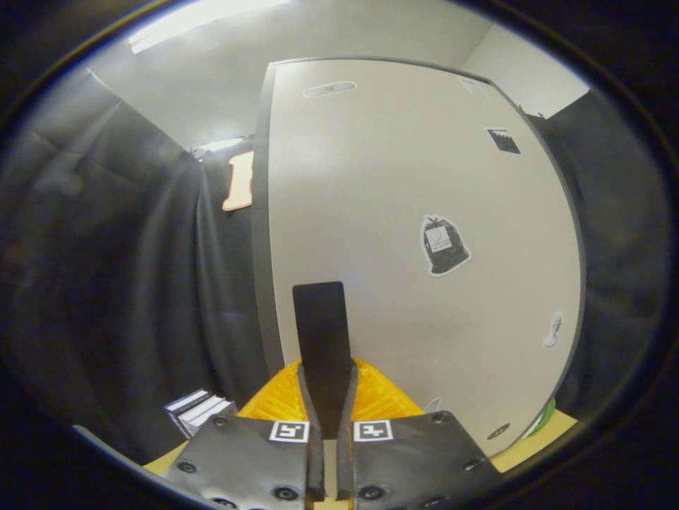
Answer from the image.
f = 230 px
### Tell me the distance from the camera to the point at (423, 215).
15.6 centimetres

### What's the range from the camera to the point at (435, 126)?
17.0 centimetres

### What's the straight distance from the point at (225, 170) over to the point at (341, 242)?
97.0 centimetres

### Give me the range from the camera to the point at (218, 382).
66.4 centimetres

